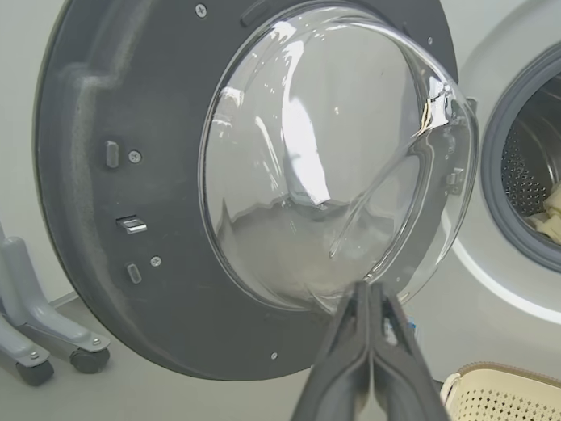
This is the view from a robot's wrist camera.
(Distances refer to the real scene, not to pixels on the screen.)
[request] I'm wondering how far the spot at (x=505, y=230) is from the spot at (x=90, y=347).
[reply] ~24.8 inches
[request] Give me the range from the camera to the spot at (x=439, y=367).
[reply] ~25.0 inches
[request] How far off is the spot at (x=32, y=381) from whoever took this picture?
[reply] ~22.4 inches
[request] Would you say the spot at (x=511, y=394) is behind the spot at (x=90, y=347), depth-wise, from the camera's view? Write 1 for yes and 0 for no.
[reply] 0
[request] Work out how far the spot at (x=537, y=305) is from the camera's viewpoint.
[reply] ~20.2 inches
[request] Depth of the spot at (x=505, y=230) from the viewer?
[reply] ~20.6 inches
